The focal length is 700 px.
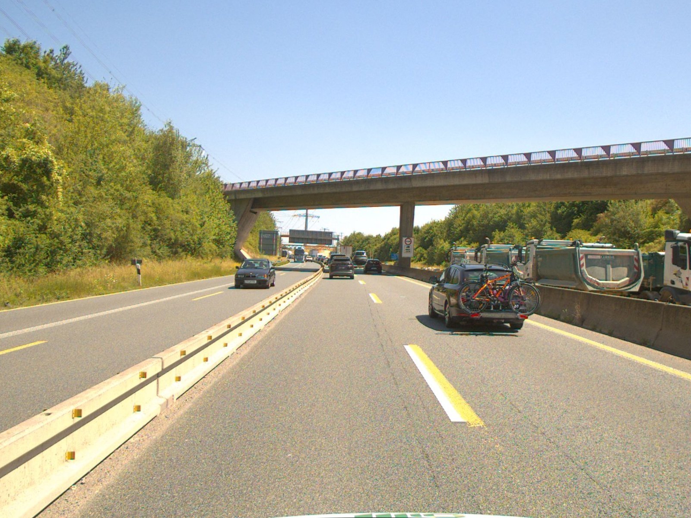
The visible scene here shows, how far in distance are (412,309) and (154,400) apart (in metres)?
14.9

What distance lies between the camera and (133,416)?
6.03 meters

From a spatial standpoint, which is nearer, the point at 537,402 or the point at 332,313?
the point at 537,402

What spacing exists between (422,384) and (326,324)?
772 cm

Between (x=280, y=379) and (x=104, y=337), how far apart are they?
5.55 m

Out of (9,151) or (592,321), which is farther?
(9,151)

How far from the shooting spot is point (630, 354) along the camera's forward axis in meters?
11.5

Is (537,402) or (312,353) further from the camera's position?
(312,353)

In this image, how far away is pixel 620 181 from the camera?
52886mm

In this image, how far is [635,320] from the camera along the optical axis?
1431cm

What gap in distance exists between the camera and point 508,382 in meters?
8.91

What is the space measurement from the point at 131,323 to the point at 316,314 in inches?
193

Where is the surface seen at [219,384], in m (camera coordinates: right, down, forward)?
(-1.50, 1.43, 8.37)

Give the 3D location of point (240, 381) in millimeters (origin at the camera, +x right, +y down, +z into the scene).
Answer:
(-1281, 1428, 8578)

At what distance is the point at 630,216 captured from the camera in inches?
3056

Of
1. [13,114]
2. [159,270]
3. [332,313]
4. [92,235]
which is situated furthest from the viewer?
[159,270]

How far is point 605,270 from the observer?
26213 mm

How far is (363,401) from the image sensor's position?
7469 millimetres

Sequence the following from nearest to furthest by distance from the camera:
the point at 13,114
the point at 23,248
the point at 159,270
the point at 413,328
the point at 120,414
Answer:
1. the point at 120,414
2. the point at 413,328
3. the point at 23,248
4. the point at 13,114
5. the point at 159,270

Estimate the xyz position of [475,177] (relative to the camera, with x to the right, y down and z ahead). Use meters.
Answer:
(11.39, -6.78, 60.62)

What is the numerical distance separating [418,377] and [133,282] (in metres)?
26.8

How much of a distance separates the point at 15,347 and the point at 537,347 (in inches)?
344

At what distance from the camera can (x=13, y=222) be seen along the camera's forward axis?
1050 inches
